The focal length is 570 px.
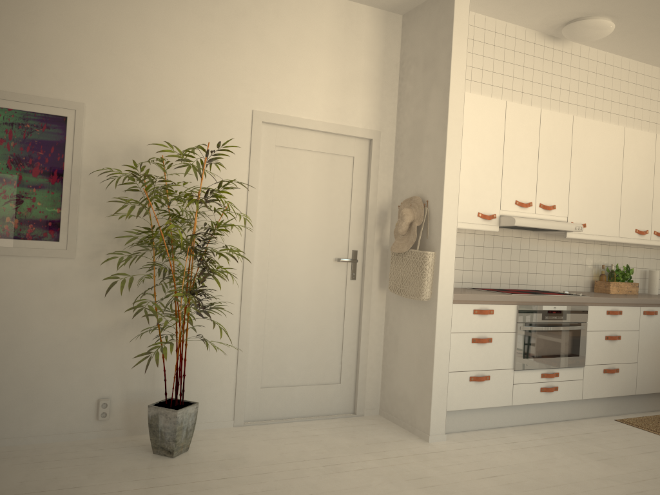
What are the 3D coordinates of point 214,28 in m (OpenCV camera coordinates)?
(-0.72, -1.33, 3.56)

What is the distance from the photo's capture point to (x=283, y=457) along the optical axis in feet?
10.4

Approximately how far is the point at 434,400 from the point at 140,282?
1.94 meters

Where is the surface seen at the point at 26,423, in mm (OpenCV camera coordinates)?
(-1668, 990, 3137)

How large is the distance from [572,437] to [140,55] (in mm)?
3692

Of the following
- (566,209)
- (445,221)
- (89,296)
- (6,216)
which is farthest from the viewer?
(566,209)

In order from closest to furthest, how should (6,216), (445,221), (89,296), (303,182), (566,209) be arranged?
1. (6,216)
2. (89,296)
3. (445,221)
4. (303,182)
5. (566,209)

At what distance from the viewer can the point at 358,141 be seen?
404 cm

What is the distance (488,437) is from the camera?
3.74m

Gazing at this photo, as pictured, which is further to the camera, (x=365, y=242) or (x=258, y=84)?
(x=365, y=242)

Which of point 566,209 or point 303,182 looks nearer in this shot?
point 303,182

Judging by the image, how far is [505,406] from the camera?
3.98 m

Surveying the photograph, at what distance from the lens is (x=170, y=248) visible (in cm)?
346

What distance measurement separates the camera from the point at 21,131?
3.09 m

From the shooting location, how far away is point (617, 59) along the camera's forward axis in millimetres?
4683

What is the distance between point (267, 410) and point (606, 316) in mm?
2631

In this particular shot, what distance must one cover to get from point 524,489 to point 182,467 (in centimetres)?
176

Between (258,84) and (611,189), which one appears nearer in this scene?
(258,84)

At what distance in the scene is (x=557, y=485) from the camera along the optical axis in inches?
118

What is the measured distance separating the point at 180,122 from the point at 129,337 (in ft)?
4.34

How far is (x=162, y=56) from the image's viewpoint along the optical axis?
3.42 metres

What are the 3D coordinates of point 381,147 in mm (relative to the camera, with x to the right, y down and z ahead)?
(367, -683, 4095)

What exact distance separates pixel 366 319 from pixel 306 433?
35.2 inches
